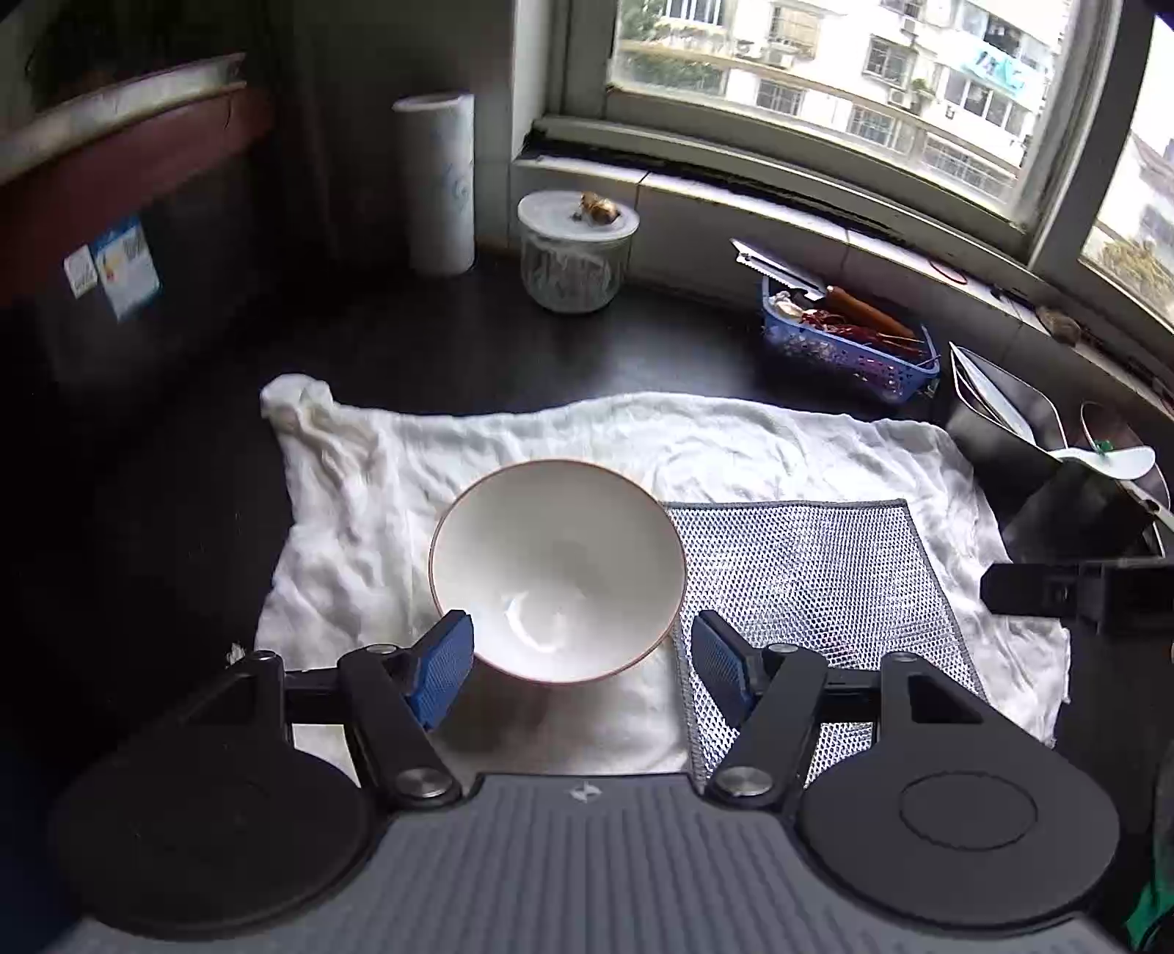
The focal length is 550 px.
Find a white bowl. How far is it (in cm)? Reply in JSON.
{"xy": [564, 564], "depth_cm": 27.6}
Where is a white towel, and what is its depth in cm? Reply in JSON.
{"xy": [373, 481], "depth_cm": 31.3}
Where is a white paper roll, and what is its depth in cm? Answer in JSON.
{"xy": [434, 124], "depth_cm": 37.0}
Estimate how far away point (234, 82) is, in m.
0.267
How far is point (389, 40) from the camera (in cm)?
35.9
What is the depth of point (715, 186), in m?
0.451
